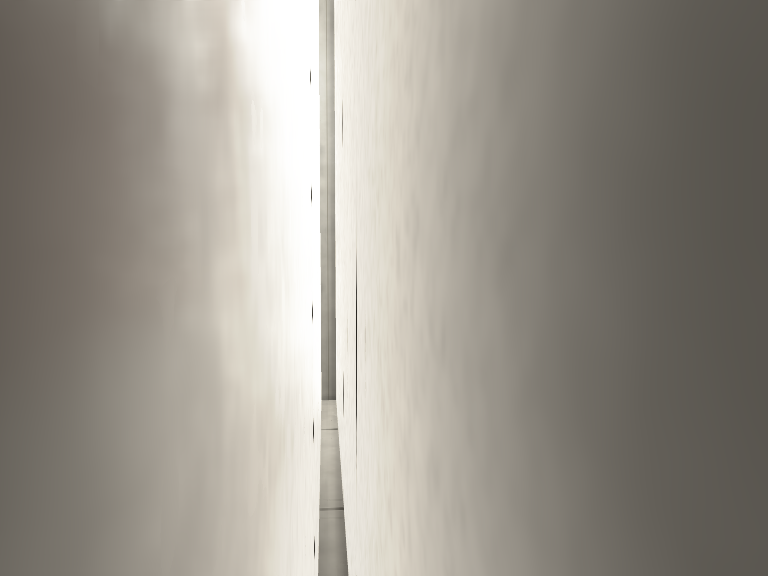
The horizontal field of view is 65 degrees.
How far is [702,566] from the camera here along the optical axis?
11.5 cm

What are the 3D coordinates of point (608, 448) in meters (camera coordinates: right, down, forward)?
(0.057, 0.041, 0.153)

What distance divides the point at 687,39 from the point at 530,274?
10.2 centimetres

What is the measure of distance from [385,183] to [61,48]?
648mm

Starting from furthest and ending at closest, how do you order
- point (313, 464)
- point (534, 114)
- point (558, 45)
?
1. point (313, 464)
2. point (534, 114)
3. point (558, 45)

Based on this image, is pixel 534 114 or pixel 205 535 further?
pixel 534 114

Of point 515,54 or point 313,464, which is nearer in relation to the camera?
point 515,54

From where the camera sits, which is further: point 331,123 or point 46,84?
point 331,123

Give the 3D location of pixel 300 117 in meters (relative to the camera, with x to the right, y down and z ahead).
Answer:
(-0.102, -0.209, 0.735)

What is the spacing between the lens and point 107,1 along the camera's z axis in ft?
0.260

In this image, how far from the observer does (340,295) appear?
9.083ft

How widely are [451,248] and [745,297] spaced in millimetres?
240

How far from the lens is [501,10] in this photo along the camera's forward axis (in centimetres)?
24.2

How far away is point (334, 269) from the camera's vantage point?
3.955 metres

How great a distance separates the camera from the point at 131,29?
0.292ft

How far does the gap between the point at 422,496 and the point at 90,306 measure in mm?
412

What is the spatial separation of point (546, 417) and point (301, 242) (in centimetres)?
57.5

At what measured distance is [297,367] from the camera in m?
0.612

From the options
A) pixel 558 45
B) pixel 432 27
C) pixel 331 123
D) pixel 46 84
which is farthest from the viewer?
pixel 331 123

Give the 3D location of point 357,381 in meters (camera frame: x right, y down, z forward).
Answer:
(-0.060, 0.210, 1.349)

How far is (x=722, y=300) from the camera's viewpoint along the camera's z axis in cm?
10.9

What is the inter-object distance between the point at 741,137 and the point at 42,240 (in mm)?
107

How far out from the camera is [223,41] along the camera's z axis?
0.171m
